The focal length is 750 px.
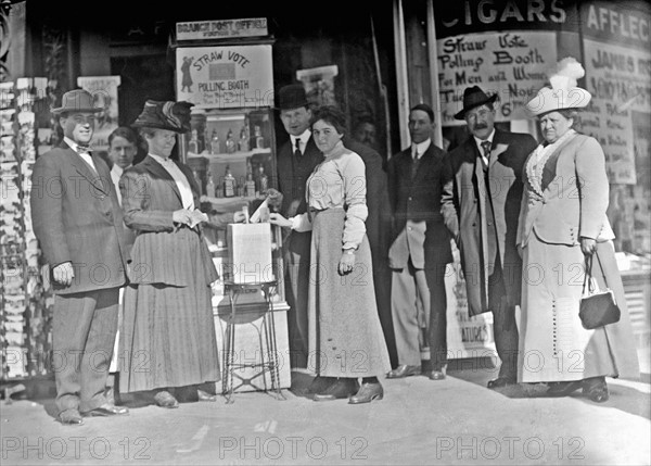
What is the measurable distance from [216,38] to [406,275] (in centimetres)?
192

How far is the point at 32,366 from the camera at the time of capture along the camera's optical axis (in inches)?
191

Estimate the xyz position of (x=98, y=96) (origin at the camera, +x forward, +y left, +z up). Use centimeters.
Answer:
(463, 141, 85)

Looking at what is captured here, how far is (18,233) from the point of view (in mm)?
4754

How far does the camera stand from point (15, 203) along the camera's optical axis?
472 cm

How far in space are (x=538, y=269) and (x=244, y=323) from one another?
1886mm

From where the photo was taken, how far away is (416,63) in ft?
15.6

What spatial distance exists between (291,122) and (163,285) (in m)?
1.29

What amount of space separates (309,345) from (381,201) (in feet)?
3.32

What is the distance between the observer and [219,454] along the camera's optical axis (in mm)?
4480

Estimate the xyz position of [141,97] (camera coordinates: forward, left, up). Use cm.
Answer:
(465, 115, 85)

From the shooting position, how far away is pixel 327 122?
471cm

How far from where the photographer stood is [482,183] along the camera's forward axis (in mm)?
4738

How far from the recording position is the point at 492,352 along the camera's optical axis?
4.81 m

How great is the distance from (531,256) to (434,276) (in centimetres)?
62

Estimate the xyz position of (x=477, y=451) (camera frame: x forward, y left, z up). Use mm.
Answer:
(4609, -943, -1349)

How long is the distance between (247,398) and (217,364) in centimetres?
28

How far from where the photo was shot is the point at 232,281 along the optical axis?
466cm
